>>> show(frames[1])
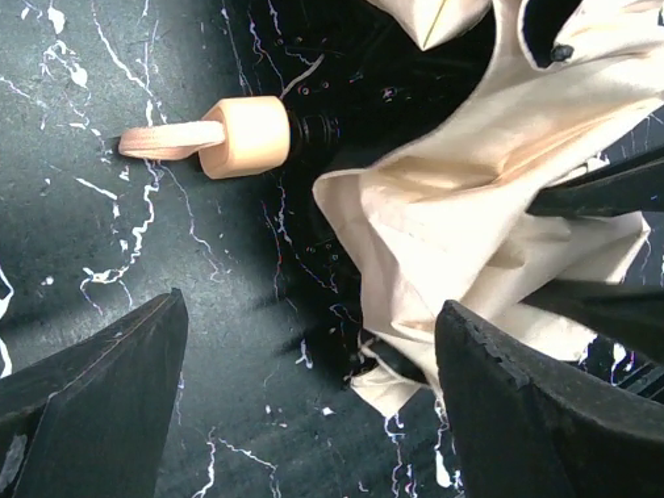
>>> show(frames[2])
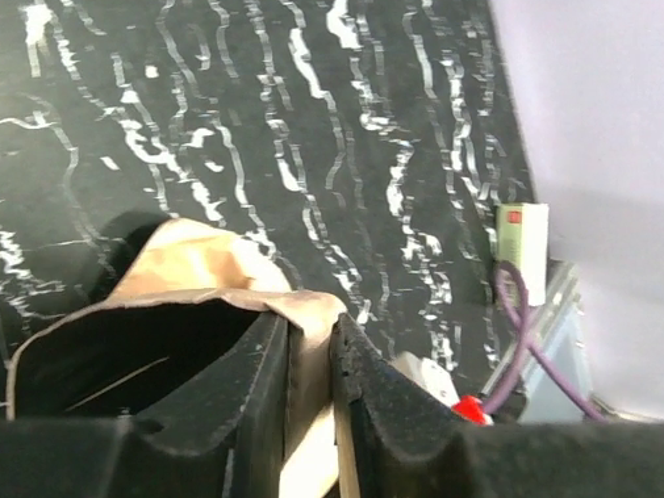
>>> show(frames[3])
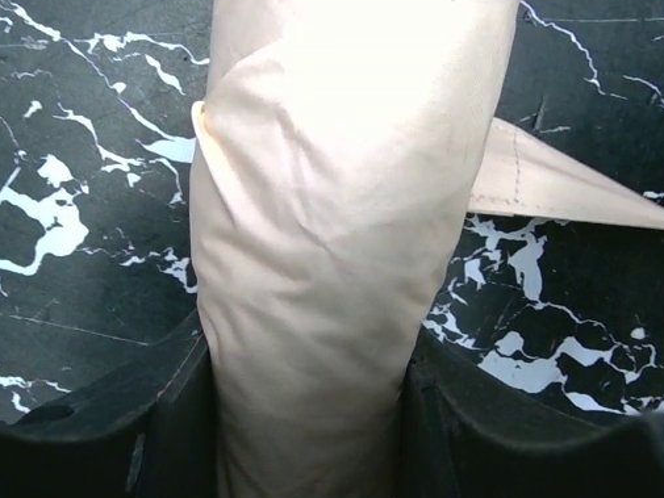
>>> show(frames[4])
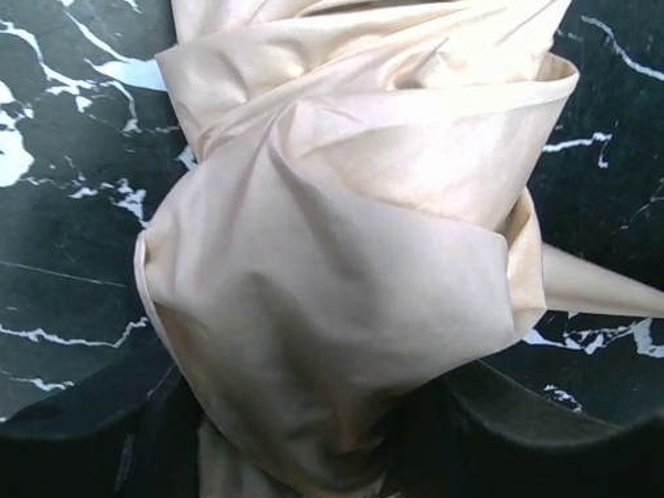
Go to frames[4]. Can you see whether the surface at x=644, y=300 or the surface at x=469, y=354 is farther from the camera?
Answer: The surface at x=644, y=300.
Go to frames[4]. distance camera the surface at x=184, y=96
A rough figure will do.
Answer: 10 centimeters.
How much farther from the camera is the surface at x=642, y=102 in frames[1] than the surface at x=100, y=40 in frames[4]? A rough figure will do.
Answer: 8 centimeters.
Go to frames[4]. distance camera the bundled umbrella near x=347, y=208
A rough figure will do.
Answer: 8 centimeters.
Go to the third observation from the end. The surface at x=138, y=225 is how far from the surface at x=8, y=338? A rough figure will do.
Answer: 9 centimeters.
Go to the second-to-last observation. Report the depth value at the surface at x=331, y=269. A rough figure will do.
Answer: 9 centimeters.
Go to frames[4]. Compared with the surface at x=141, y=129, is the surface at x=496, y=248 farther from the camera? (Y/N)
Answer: N.
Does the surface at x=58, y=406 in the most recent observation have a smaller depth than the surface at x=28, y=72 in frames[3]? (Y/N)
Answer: Y.
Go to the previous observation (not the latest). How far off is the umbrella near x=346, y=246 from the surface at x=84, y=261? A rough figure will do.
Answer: 8 centimeters.
